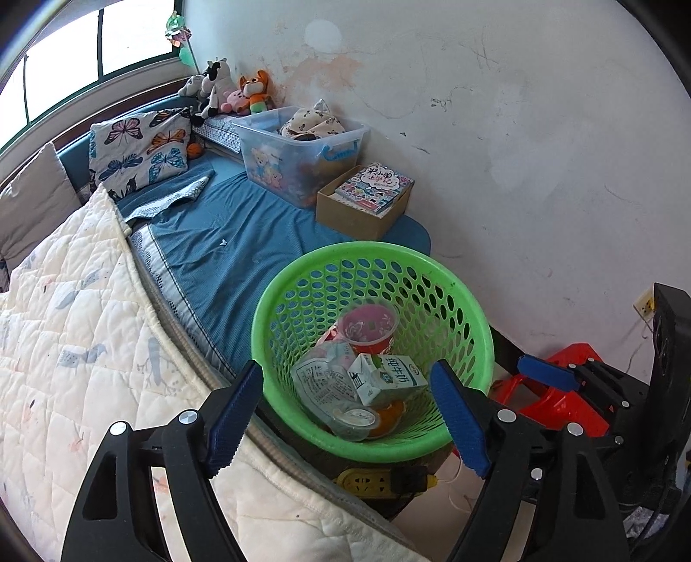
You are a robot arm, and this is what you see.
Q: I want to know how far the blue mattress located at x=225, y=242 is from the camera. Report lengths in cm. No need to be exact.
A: 71 cm or so.
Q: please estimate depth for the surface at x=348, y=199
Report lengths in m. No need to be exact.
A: Roughly 0.78 m.
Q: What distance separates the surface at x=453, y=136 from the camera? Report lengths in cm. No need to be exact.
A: It's about 62 cm away.
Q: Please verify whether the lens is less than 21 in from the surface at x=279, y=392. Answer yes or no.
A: yes
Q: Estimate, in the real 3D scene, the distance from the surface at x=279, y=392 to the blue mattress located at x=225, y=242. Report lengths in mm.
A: I'd say 613 mm.
